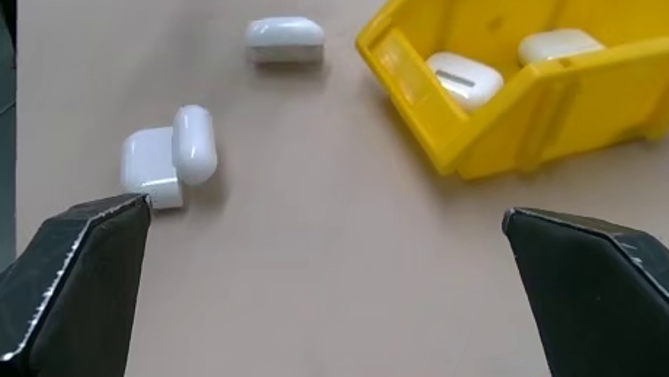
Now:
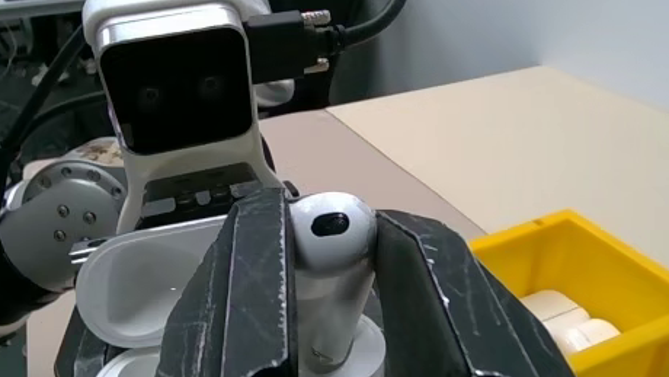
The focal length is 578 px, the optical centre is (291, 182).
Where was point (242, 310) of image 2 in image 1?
on the gripper
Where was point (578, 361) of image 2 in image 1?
[585, 61]
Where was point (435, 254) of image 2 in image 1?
on the gripper
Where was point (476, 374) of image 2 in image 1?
on the gripper
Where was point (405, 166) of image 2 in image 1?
out of view
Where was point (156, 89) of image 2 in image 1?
moved
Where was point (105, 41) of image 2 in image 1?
out of view
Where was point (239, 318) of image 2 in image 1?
on the gripper
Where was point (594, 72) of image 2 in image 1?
out of view
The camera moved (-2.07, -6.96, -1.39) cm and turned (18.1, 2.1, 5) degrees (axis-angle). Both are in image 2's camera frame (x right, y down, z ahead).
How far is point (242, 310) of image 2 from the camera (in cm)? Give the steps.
Match in image 1: it moves with the camera, so can't triangulate
Depth ~ 6.5 cm
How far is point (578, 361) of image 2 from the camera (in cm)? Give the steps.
Match in image 1: (585, 61)
Lens distortion: small
With the camera's turn undone = (585, 61) rotated by (-18.1, -2.1, -5) degrees = (549, 223)
Shift in y = 223 - 361 = -138 px
Pixels from centre = 223 - 182 = 41 px
Depth = (focal length * move down - pixels from centre * move ahead) / shift = (578 * (-6.96) - 41 * (-1.39)) / (-138) = (-4022.88 - (-56.99)) / (-138) = -3965.89 / (-138) = 28.7 cm
